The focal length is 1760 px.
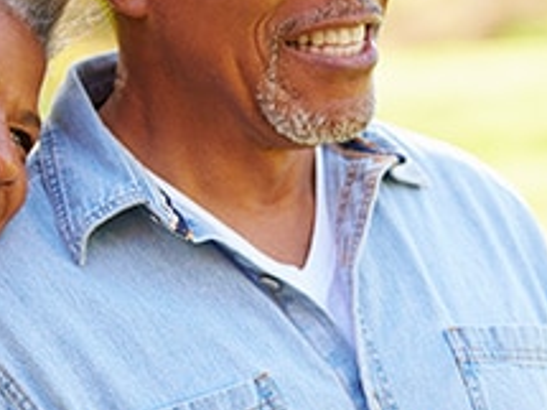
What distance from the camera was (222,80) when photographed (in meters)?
2.51

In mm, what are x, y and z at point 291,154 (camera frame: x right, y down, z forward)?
(26, -75, 2595)

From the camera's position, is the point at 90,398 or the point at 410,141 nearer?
the point at 90,398

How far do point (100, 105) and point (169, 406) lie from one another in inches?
25.1

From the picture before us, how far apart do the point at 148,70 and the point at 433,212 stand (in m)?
0.48

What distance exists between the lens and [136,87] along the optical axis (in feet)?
8.59

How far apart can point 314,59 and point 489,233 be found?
0.42 meters

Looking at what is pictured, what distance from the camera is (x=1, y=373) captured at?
2.16 metres

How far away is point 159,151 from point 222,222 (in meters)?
0.15

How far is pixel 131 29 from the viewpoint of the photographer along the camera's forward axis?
260 centimetres

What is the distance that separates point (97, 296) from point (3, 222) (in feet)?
0.51

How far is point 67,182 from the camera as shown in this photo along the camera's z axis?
238 cm

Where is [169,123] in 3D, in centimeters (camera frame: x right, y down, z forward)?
(-15, -12, 257)

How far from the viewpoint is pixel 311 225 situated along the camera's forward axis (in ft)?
8.55

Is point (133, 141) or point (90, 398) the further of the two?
point (133, 141)

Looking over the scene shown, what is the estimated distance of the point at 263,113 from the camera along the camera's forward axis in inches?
97.9

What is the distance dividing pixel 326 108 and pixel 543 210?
12040mm

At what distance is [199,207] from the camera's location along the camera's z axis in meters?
2.49

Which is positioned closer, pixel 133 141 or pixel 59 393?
pixel 59 393

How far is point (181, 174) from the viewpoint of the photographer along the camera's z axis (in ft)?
8.33

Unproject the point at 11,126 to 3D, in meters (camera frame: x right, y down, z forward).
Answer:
(-0.33, -0.10, 2.23)
